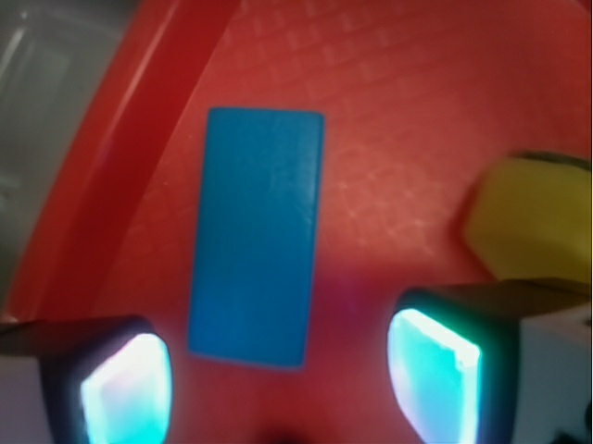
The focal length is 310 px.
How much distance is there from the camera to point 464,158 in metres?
0.091

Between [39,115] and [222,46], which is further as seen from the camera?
[39,115]

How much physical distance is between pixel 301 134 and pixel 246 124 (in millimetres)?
16

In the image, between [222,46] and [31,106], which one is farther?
[31,106]

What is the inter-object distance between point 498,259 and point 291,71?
83 millimetres

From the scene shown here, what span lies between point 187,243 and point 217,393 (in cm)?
5.0

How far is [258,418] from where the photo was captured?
97mm

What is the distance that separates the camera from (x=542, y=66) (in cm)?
8.9

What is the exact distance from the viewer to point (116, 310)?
10.2 cm

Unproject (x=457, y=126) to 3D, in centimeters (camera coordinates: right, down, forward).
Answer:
(5.4, -3.1, 9.2)

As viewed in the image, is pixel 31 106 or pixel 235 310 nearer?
pixel 235 310

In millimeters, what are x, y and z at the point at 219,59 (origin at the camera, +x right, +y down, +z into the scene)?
(-21, -56, 100)

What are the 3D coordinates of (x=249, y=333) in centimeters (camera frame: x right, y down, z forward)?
(-0.9, 3.2, 9.0)

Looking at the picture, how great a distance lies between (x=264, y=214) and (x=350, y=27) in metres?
0.067

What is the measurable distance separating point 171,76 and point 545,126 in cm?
11.8

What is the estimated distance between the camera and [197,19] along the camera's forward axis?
9.1 centimetres

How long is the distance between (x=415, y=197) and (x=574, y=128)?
0.057 metres

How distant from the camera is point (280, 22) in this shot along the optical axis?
0.097 metres

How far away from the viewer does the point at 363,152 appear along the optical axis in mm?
95

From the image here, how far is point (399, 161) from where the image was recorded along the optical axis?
3.68 inches

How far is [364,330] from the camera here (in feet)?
0.309
